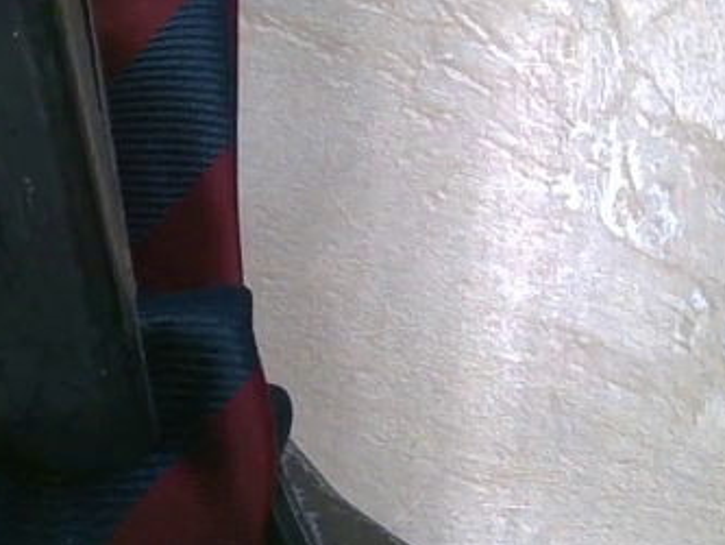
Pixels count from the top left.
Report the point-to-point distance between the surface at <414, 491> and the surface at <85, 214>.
9.5 centimeters
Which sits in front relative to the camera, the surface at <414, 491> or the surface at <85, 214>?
the surface at <85, 214>
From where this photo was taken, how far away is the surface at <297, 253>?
15.4 centimeters
